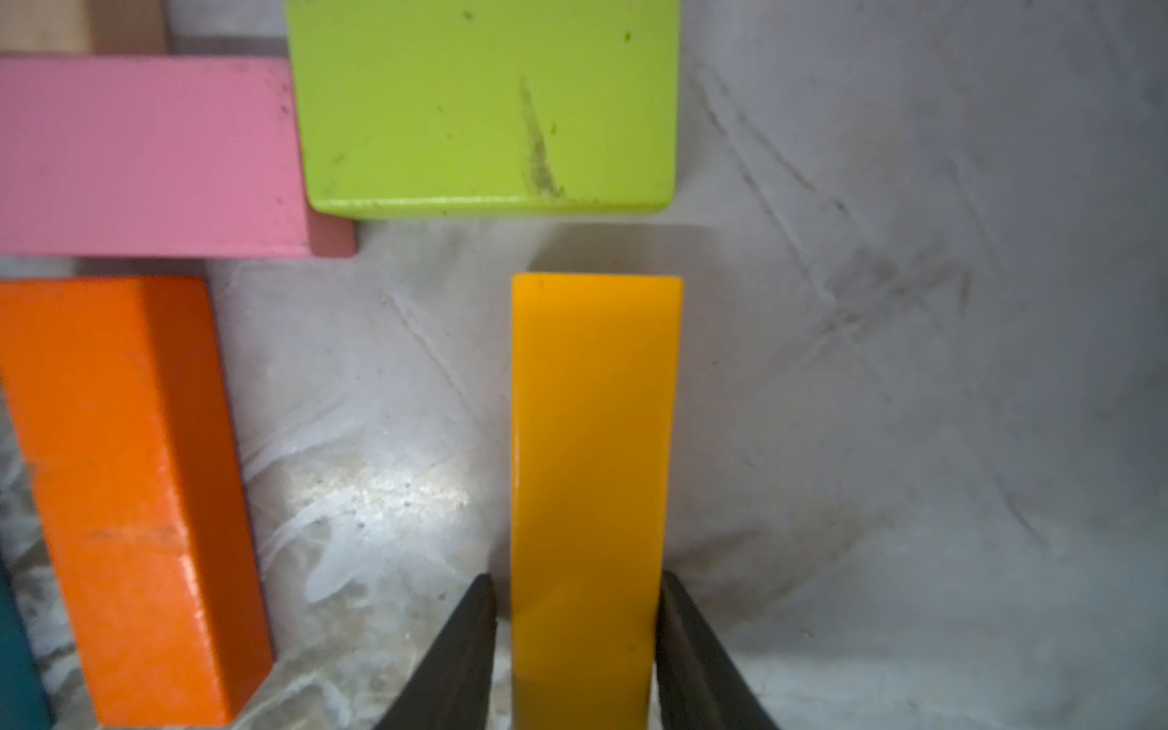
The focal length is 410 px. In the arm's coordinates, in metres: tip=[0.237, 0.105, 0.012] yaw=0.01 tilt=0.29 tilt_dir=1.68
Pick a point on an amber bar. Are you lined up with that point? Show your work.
Amber bar: at (595, 474)
Where the gripper would land: (577, 596)
Gap right in the picture ≈ 0.003 m
Gap up in the picture ≈ 0.034 m
Picture right, in the arm's axes = (cos(yaw), sin(yaw)) = (cos(0.01), sin(0.01)) = (1.000, 0.010)
Picture up, in the arm's axes = (-sin(yaw), cos(yaw)) = (-0.010, 1.000)
Move = gap right × picture right + gap up × picture up = 0.003 × (1.000, 0.010) + 0.034 × (-0.010, 1.000) = (0.003, 0.034) m
Goal = tip + move = (0.237, 0.105) + (0.003, 0.034) = (0.240, 0.139) m
Length of the move = √(0.003² + 0.034²) = 0.034 m
Lined up (within 0.02 m)? 0.034 ≥ 0.02, so no
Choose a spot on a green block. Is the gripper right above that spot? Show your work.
Green block: at (486, 107)
Where the gripper would land: (577, 596)
Gap right in the picture ≈ -0.015 m
Gap up in the picture ≈ 0.092 m
Picture right, in the arm's axes = (cos(yaw), sin(yaw)) = (cos(0.01), sin(0.01)) = (1.000, 0.010)
Picture up, in the arm's axes = (-sin(yaw), cos(yaw)) = (-0.010, 1.000)
Move = gap right × picture right + gap up × picture up = -0.015 × (1.000, 0.010) + 0.092 × (-0.010, 1.000) = (-0.016, 0.092) m
Goal = tip + move = (0.237, 0.105) + (-0.016, 0.092) = (0.221, 0.197) m
Length of the move = √((-0.016)² + 0.092²) = 0.093 m
Lined up (within 0.02 m)? 0.093 ≥ 0.02, so no
